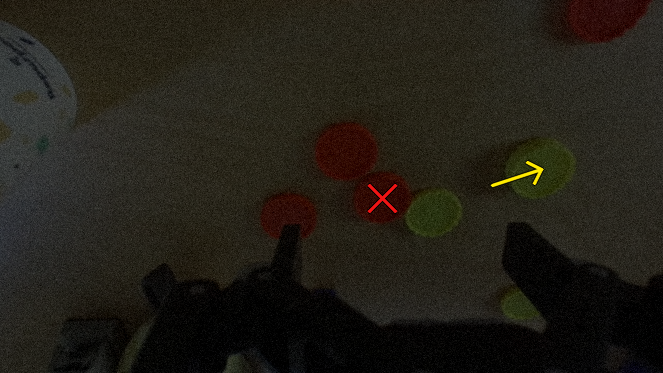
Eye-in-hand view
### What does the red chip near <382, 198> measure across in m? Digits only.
0.032

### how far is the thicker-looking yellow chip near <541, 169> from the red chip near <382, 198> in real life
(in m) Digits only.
0.083

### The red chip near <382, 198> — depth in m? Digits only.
0.211

